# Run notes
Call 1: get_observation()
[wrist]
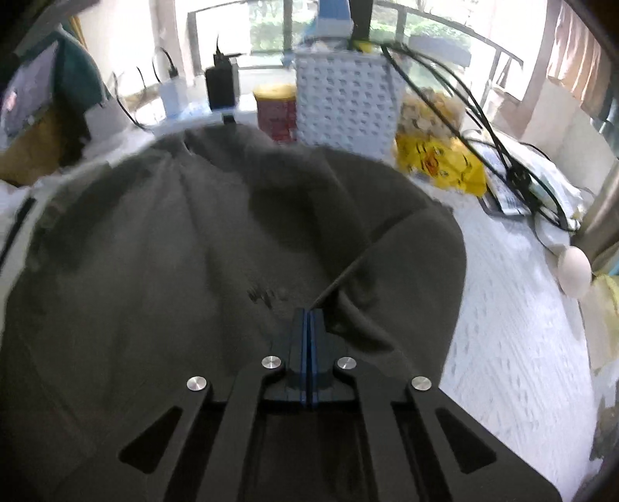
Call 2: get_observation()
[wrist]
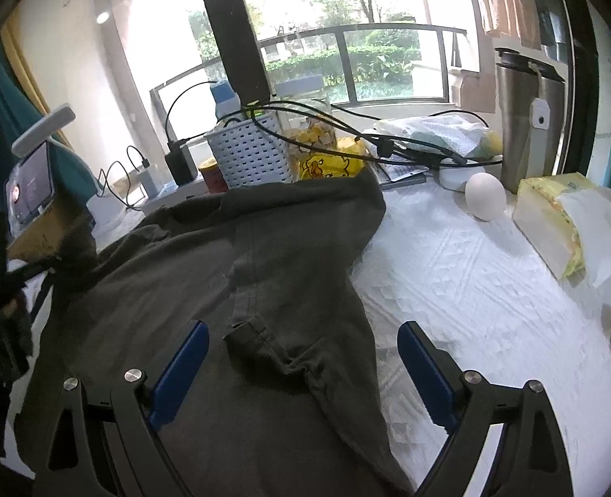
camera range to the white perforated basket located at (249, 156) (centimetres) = 30.1
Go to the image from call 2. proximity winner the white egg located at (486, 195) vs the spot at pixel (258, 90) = white egg located at (486, 195)
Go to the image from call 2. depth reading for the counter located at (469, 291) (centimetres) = 15.9
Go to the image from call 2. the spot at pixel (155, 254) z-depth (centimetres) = 30.2
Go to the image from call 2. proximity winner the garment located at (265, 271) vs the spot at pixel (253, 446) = spot at pixel (253, 446)
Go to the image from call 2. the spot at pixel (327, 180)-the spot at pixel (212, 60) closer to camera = spot at pixel (327, 180)
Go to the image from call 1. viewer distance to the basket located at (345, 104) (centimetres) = 17.3
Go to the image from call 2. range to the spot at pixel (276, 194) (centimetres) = 28.5
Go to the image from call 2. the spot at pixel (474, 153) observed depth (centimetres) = 23.1
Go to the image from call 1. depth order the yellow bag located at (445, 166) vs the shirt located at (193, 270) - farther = yellow bag
